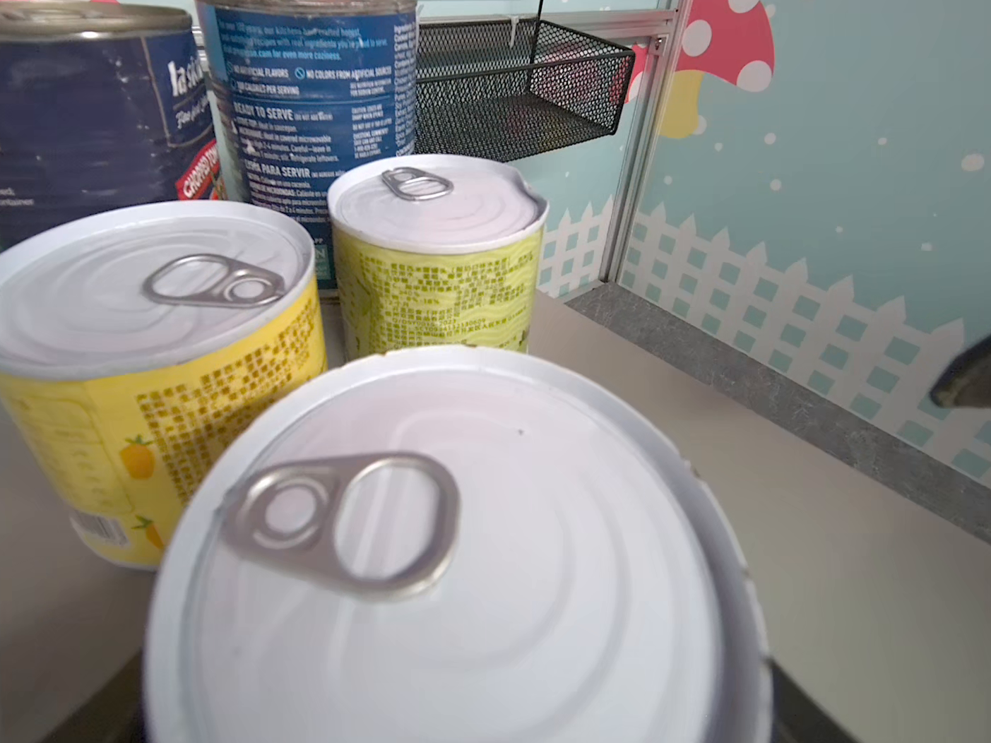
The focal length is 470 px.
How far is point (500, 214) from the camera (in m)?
0.156
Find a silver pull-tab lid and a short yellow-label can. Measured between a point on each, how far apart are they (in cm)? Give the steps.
Silver pull-tab lid: at (302, 551), depth ≈ 6.3 cm
Short yellow-label can: at (142, 325), depth ≈ 10.1 cm
Gap across the image ≈ 5.3 cm
Depth gap = 10.1 − 6.3 = 3.8 cm
Total distance = √(gap across the image² + depth gap²) = √(5.3² + 3.8²) = 6.5 cm
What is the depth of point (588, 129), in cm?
54.6
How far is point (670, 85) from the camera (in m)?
0.795
